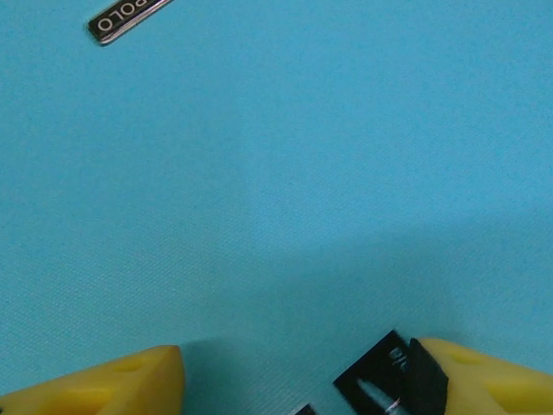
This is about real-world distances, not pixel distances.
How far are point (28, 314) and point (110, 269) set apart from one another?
0.026m

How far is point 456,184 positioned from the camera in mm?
111

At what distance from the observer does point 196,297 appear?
0.108 meters

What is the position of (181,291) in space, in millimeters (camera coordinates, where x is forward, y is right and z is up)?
(109, -26, -23)

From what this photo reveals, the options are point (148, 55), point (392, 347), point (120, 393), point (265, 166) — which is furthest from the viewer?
point (148, 55)

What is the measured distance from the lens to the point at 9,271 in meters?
0.119

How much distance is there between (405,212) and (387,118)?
1.22 inches

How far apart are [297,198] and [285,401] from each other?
5.4 cm

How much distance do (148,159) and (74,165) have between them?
0.026 m

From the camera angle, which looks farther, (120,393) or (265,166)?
(265,166)

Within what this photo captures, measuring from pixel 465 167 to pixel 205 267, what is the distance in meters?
0.079

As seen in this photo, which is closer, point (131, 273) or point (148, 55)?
point (131, 273)

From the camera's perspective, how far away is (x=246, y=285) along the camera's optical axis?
0.108 meters

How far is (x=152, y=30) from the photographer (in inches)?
5.82

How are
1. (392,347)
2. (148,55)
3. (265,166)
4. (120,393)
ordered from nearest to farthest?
(120,393) < (392,347) < (265,166) < (148,55)

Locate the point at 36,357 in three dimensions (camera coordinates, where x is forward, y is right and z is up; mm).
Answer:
(108, -66, -41)

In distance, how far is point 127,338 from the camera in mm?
107

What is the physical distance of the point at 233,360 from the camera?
3.96 inches

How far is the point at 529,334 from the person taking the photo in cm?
9.4

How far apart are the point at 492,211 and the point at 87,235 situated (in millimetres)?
117

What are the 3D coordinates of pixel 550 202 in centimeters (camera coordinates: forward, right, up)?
(10.5, 7.5, 0.1)

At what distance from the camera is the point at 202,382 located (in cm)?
9.9

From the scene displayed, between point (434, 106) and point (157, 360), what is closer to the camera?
point (157, 360)
